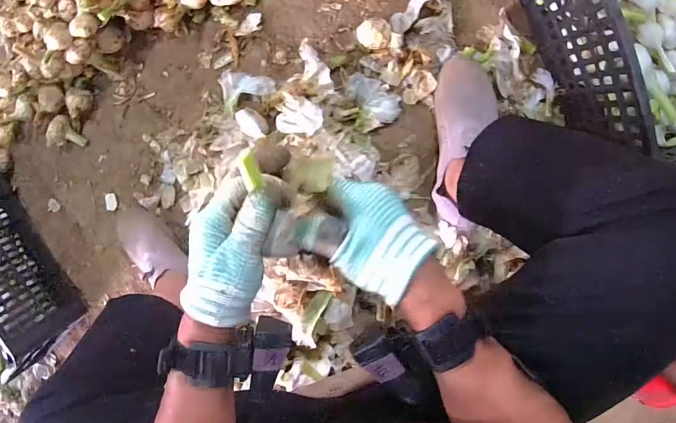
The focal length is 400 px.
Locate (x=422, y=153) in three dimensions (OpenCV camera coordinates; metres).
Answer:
(0.123, -0.085, 0.562)

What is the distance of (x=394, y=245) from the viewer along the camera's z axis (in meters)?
0.264

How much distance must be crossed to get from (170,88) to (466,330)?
54.9 cm

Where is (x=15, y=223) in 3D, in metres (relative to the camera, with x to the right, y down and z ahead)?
(-0.688, 0.014, 0.641)

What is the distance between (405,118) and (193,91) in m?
0.323

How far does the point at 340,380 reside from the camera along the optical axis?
0.441 m

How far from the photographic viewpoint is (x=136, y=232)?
1.919 feet

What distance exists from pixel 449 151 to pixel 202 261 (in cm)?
35.2

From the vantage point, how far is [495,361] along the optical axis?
0.254m

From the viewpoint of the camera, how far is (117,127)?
0.595 meters

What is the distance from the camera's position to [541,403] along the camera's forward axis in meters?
0.241

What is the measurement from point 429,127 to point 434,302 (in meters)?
0.357

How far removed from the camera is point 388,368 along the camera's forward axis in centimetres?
27.7

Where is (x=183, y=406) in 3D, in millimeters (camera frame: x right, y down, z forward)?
(-112, 145, 252)

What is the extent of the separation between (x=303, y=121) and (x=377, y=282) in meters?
0.311

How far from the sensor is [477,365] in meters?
0.256

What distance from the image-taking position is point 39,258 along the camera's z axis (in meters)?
0.645
